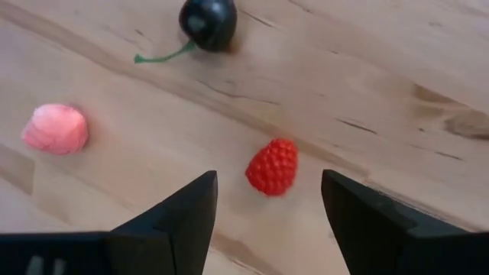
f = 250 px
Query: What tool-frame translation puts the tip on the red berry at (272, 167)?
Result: Left by 0.0 inches, up by 0.0 inches, forward by 0.4 inches.
